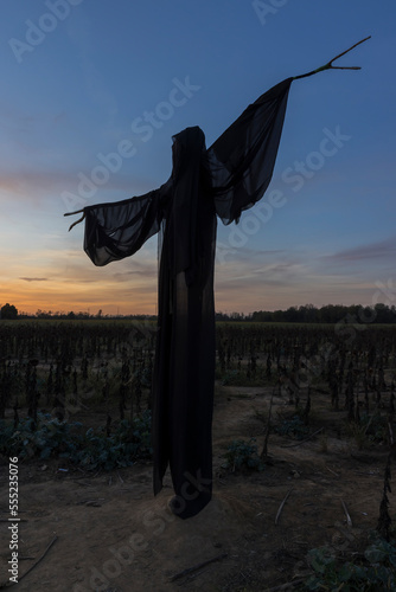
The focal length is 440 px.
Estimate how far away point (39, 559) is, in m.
3.062
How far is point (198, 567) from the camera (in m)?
2.852
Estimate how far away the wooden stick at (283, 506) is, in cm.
375.2
